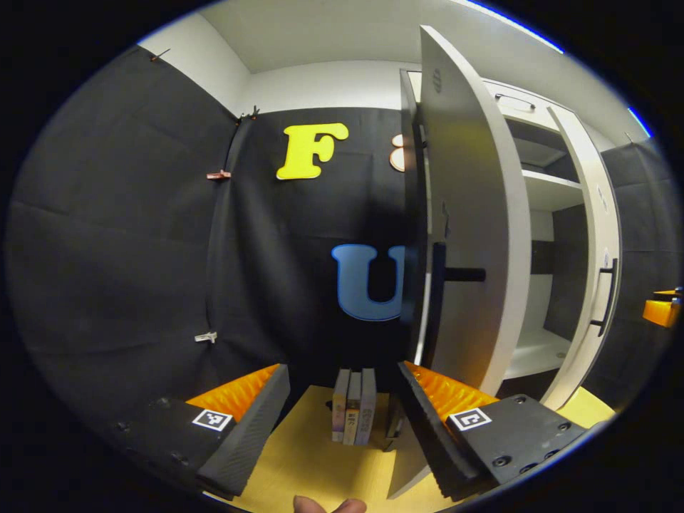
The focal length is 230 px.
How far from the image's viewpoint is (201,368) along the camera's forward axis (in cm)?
63.7

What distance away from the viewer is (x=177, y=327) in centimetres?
57.6

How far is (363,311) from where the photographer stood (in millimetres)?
794

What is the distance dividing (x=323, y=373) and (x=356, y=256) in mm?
544

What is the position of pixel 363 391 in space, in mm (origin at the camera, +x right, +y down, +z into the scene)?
(49, 343, 426)

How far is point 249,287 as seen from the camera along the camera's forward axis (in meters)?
0.807

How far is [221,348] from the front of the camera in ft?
2.418

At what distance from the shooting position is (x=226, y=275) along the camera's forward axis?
78.7cm

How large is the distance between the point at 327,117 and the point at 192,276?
36.84 inches

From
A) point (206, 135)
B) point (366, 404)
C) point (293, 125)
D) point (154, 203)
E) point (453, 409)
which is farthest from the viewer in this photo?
point (293, 125)

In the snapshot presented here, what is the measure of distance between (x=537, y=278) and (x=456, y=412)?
737 mm

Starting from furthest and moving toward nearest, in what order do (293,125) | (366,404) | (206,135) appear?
(293,125) → (206,135) → (366,404)

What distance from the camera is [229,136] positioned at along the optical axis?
809 mm

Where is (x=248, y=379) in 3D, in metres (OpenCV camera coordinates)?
(-0.056, 0.083, 0.109)

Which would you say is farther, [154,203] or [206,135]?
[206,135]

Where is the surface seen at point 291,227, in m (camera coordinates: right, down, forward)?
(-0.188, -0.123, 0.834)

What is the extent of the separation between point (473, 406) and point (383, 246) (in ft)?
2.434

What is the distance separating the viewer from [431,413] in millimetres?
74

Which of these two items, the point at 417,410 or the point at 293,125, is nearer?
the point at 417,410

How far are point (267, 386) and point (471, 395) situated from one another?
0.112m

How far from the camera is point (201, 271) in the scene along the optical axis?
28.39 inches

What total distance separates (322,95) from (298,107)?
5.97 inches

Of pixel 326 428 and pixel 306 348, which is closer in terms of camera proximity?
pixel 326 428
